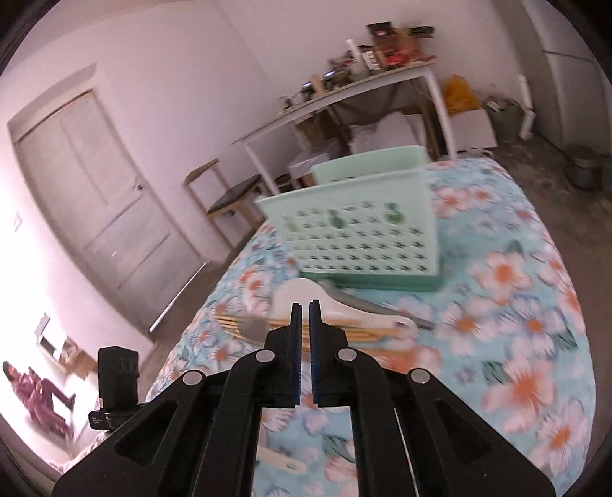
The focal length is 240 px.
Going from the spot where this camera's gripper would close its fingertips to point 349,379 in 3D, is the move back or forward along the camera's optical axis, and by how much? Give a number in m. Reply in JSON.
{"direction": "back", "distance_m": 0.059}

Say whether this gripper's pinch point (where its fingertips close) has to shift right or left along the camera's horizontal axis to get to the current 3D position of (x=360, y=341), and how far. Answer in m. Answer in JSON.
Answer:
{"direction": "right", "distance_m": 0.055}

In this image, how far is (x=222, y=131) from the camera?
1.763 m

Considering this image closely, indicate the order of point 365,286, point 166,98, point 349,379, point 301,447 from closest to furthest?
point 349,379, point 301,447, point 365,286, point 166,98

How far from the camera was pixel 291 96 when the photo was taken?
2.144m

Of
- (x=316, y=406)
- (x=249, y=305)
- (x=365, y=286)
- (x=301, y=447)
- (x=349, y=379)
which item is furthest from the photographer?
(x=249, y=305)

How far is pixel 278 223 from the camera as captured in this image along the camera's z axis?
266mm

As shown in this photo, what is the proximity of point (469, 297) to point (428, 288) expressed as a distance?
0.047 metres

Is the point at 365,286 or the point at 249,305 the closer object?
the point at 365,286

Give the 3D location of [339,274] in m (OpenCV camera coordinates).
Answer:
(0.044, 0.026, 0.283)

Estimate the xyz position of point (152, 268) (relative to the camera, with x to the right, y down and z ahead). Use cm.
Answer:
(-117.0, 12.8, 156.2)

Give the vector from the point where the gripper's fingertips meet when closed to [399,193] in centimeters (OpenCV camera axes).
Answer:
(7.4, -8.2, 3.9)

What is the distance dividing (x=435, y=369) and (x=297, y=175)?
1.429m

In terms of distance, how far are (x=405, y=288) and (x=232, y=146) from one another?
78.75 inches

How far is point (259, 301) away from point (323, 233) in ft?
0.497

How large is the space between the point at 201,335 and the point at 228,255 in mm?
1535

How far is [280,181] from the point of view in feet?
6.673

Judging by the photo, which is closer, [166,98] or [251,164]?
[166,98]

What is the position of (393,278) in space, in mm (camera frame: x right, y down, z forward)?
(98, 28, 242)

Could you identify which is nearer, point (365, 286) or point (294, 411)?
point (294, 411)

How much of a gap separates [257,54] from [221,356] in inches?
112.58

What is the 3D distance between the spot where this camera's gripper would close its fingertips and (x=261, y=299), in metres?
0.212

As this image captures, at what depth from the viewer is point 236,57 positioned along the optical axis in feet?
5.848

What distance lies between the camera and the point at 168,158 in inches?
57.33

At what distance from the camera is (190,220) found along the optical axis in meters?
1.636

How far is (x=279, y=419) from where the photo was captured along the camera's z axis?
0.184 metres

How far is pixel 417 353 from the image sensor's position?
181 mm
